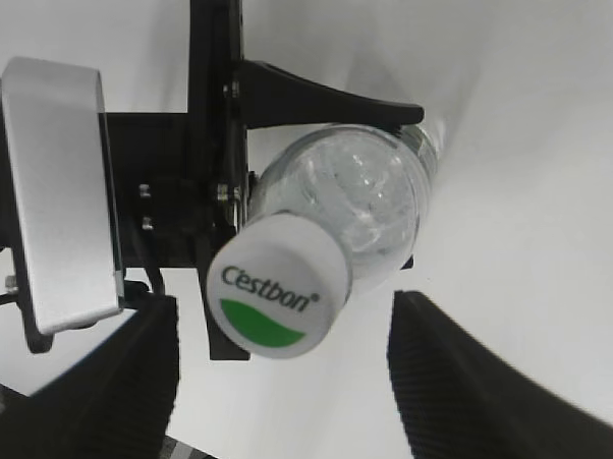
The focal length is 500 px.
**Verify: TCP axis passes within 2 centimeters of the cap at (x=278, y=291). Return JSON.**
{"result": true}

